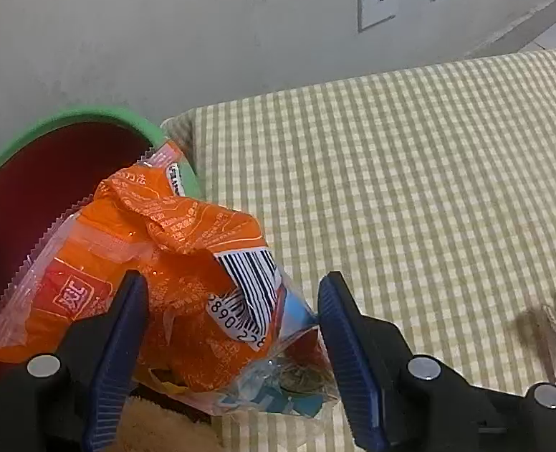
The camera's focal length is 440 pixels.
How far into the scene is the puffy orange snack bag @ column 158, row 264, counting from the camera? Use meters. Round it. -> 0.13 meters from the camera.
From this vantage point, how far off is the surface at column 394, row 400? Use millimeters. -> Maybe 75 millimeters.
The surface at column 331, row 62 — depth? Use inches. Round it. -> It's roughly 25 inches from the lens.
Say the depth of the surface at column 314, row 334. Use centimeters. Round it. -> Close to 13 centimeters.
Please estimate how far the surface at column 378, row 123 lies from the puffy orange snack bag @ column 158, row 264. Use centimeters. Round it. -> I get 25 centimeters.
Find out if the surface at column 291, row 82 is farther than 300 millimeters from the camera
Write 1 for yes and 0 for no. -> 1
